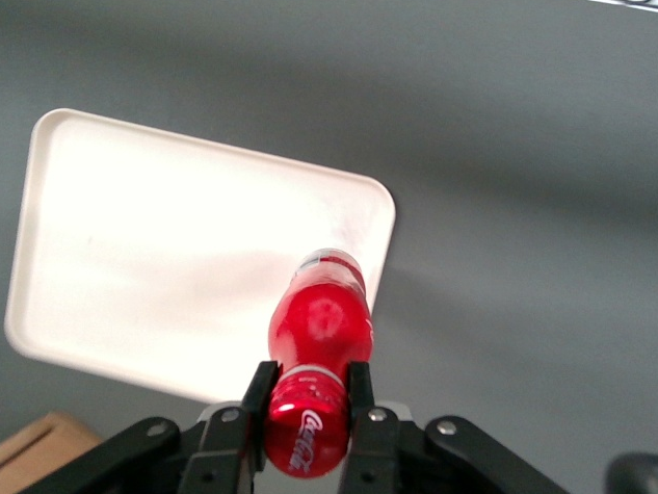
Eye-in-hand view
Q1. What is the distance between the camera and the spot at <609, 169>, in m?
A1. 0.390 m.

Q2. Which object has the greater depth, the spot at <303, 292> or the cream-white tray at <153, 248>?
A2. The cream-white tray at <153, 248>.

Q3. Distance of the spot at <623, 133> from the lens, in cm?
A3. 38.7 cm.

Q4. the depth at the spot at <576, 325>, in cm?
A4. 40.5 cm.

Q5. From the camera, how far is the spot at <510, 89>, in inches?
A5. 15.3 in.

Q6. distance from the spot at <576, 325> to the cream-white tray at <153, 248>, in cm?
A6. 44.5 cm.

